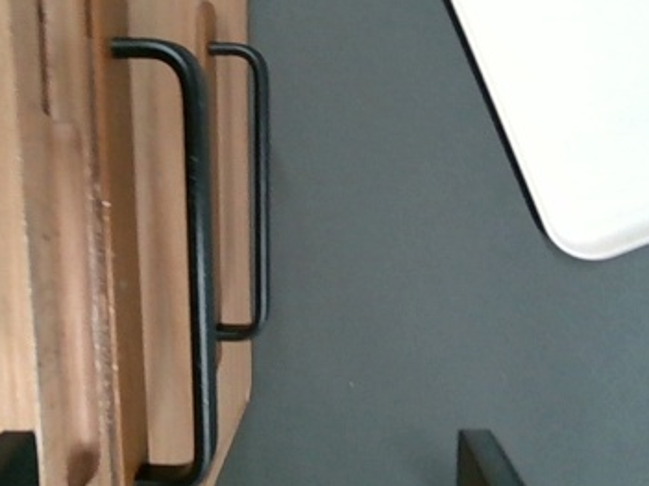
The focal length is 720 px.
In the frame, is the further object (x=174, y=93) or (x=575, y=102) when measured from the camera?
(x=575, y=102)

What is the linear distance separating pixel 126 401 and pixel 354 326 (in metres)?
0.301

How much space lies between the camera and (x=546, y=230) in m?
0.513

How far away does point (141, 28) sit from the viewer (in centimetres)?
27.1

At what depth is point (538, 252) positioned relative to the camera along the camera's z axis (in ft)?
1.710

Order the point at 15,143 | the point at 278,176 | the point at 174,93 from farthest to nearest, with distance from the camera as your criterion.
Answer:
the point at 278,176
the point at 174,93
the point at 15,143

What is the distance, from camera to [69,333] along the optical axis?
0.732 feet

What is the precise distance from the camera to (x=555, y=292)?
52.7 centimetres

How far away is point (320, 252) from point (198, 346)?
0.935ft

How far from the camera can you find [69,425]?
0.224 metres

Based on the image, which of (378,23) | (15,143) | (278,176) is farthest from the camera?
(278,176)

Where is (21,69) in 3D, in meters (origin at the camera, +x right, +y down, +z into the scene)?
(-0.082, -0.047, 0.185)

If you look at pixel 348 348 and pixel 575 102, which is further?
pixel 348 348

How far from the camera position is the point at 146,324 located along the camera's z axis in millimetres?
279

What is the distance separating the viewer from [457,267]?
0.529 metres

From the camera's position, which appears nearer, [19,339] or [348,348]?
[19,339]

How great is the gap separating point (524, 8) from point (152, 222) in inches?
12.59

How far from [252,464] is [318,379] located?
0.309 feet

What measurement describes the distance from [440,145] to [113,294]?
0.316m

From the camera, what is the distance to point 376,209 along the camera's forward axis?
0.523 m

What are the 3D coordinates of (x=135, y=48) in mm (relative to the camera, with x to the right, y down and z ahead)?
(-64, -66, 235)

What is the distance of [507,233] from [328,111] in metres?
0.156

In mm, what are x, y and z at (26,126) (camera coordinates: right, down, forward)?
(-81, -32, 188)
